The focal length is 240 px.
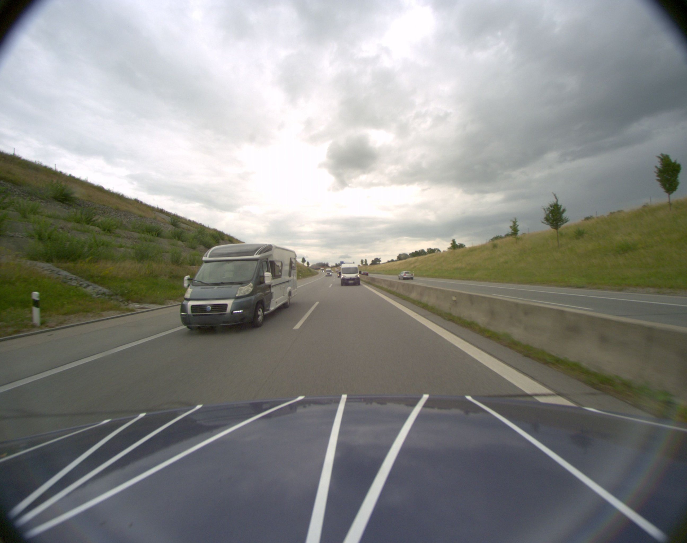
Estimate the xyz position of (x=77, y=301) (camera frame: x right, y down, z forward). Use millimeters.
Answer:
(-11354, 1147, 10244)

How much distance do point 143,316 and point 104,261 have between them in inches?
384

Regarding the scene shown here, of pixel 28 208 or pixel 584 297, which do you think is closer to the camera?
pixel 584 297

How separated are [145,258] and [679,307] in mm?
30854

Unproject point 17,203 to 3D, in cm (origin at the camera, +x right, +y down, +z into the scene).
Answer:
(-2699, -583, 1987)

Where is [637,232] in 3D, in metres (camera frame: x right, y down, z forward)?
(27.24, -3.82, 22.45)

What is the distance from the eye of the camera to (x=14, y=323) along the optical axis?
23.8 ft

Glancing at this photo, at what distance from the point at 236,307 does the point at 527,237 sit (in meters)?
47.0

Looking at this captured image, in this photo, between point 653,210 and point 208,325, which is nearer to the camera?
point 208,325

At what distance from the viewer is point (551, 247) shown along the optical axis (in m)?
30.5

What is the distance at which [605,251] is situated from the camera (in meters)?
22.1

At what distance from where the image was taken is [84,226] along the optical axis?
20.2 meters

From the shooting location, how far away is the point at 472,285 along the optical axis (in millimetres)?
23800

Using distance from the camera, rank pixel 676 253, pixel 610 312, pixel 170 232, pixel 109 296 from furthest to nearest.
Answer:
1. pixel 170 232
2. pixel 676 253
3. pixel 109 296
4. pixel 610 312

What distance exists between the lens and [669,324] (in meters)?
7.09

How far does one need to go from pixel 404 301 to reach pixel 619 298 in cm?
1096

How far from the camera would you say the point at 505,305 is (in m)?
11.4

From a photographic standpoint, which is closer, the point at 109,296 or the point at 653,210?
the point at 109,296

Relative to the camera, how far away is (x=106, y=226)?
2314 cm

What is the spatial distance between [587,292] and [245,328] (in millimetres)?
21174

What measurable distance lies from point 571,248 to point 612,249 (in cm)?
585

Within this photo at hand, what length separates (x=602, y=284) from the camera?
17.3 m

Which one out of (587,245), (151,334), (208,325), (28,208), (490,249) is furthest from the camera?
(490,249)
